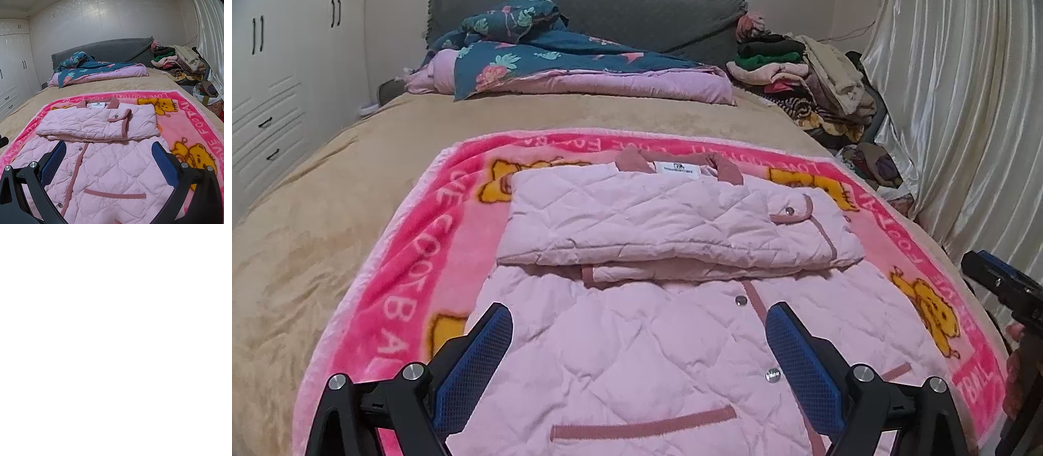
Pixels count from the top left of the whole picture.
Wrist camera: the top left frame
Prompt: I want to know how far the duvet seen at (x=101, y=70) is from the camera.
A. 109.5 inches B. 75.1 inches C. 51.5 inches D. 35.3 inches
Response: C

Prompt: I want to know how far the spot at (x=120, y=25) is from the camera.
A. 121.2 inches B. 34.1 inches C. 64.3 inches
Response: C

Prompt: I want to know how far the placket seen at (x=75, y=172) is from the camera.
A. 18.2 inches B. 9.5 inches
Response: B

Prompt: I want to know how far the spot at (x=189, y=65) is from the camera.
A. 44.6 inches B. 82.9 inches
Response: A

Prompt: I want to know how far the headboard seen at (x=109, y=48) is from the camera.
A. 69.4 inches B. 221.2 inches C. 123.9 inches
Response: A

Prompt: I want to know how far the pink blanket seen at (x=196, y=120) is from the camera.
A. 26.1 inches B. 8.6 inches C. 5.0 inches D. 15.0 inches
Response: D

